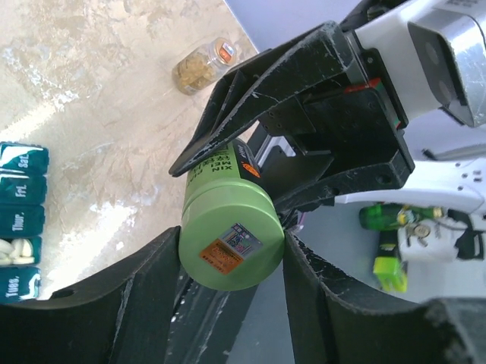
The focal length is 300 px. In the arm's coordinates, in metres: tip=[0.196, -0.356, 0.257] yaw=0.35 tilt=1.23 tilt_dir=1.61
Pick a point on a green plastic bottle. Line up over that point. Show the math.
Green plastic bottle: pixel (231, 231)
Where the gripper would land: (231, 233)
Error right in the image ≈ -0.011 m
Error up in the image ≈ -0.001 m
Image right, in the arm's axes = (cos(yaw), sin(yaw)) = (cos(0.35), sin(0.35)) = (0.939, 0.343)
Image up, in the arm's axes = (-sin(yaw), cos(yaw)) = (-0.343, 0.939)
Move = error right * image right + error up * image up = -0.011 * (0.939, 0.343) + (-0.001) * (-0.343, 0.939) = (-0.010, -0.005) m
New position = tip + move = (0.196, -0.356) + (-0.010, -0.005) = (0.186, -0.361) m
Distance to move = sqrt((-0.010)^2 + (-0.005)^2) = 0.011 m
Lined up before the move (within 0.02 m)? 0.011 < 0.02, so yes
